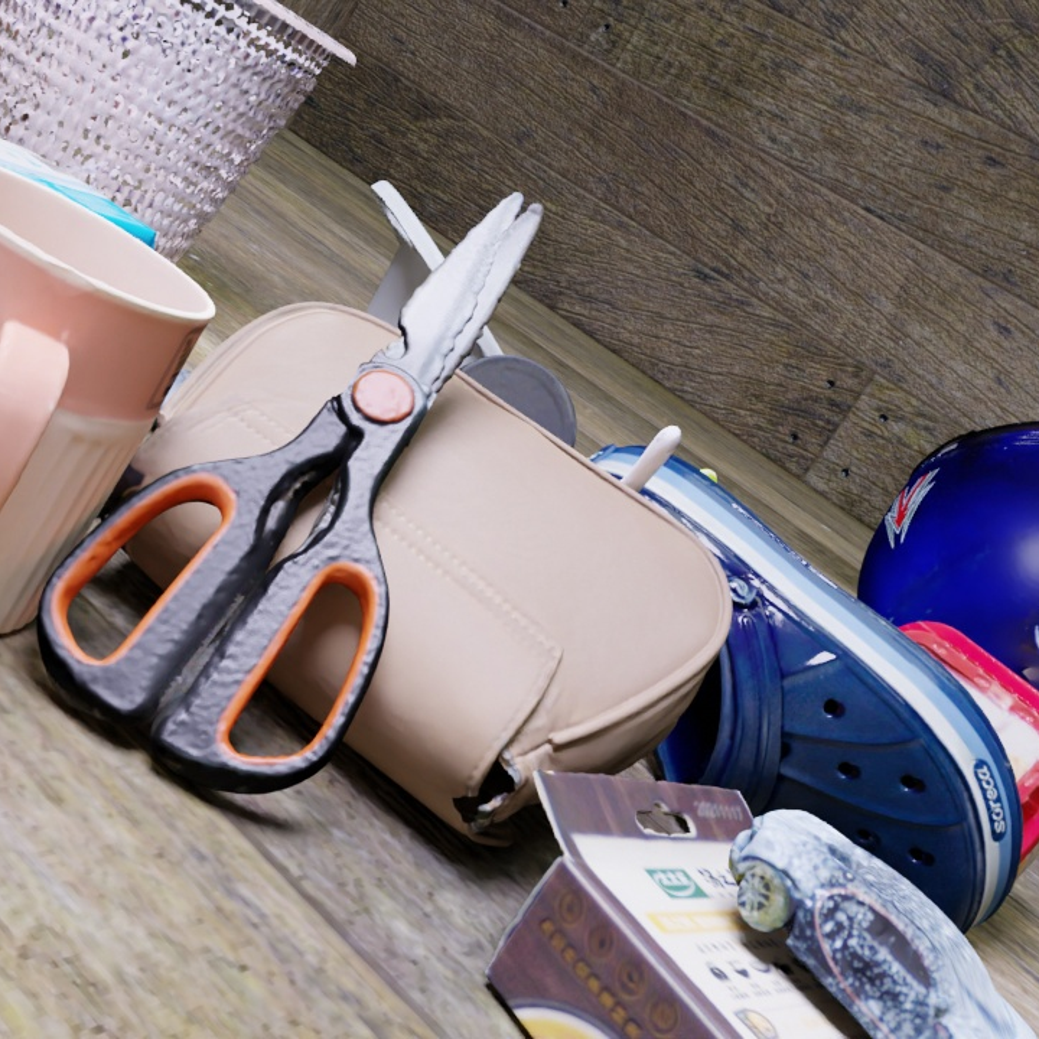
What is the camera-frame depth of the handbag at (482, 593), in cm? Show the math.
Opposite edges: (190, 373), (662, 741)
Physical size across the view ≈ 20.8 cm
Size in the image = √((662 − 190)² + (741 − 373)²) = 599 px
Focal length ≈ 1320 px
Distance from the camera = focal length × physical size ÷ size in the image = 1320 × 20.8 ÷ 599 = 45.8 cm
